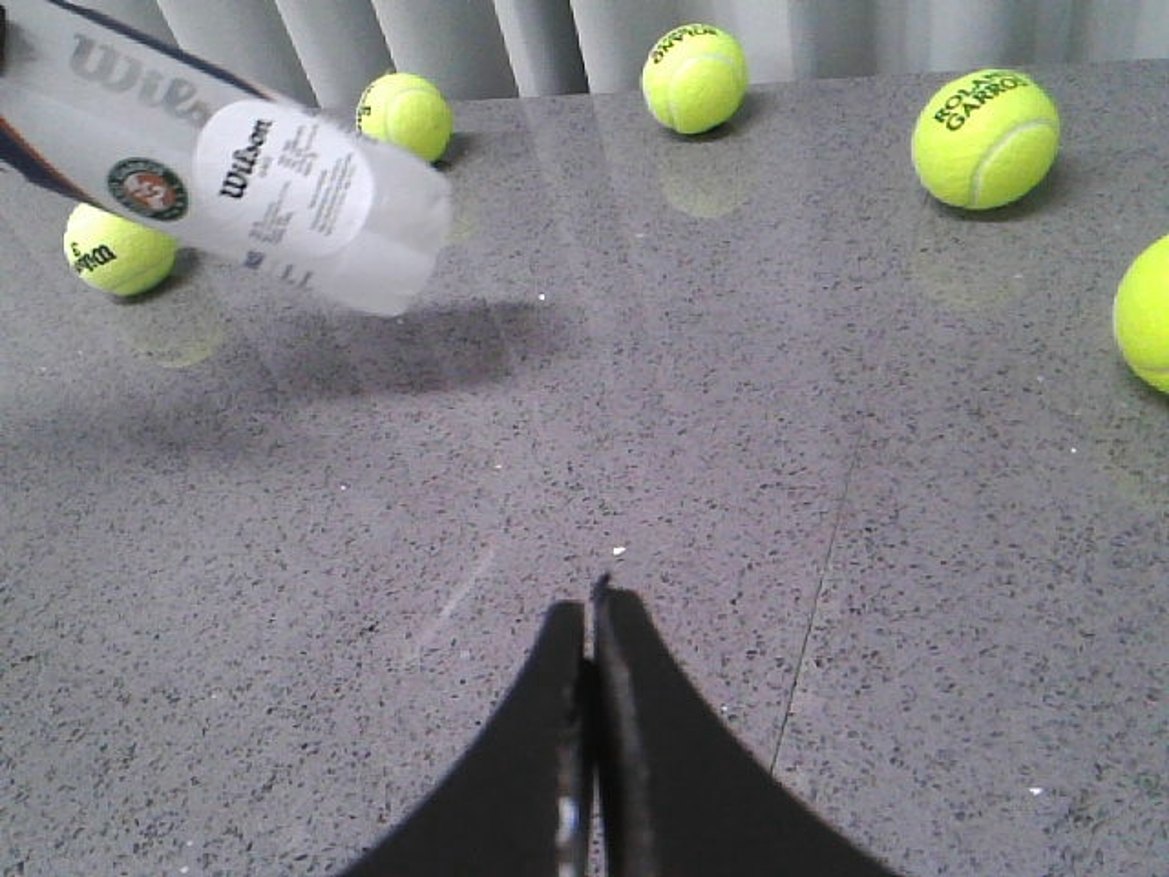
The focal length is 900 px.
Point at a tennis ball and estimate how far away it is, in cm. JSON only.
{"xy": [989, 128], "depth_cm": 43.6}
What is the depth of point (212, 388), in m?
0.529
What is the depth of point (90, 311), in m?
0.642
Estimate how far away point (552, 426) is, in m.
0.427
